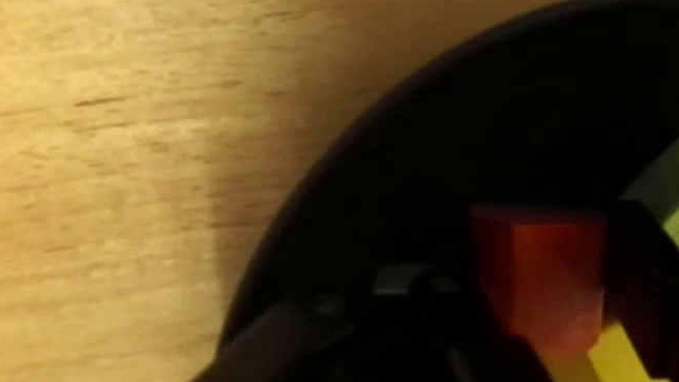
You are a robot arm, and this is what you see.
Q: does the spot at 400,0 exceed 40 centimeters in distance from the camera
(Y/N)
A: N
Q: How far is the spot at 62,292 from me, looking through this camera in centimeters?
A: about 19.6 centimeters
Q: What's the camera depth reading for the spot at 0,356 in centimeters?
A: about 19.8 centimeters
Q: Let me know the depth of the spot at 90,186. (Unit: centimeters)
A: about 19.2 centimeters
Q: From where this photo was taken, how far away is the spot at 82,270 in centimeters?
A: about 19.5 centimeters
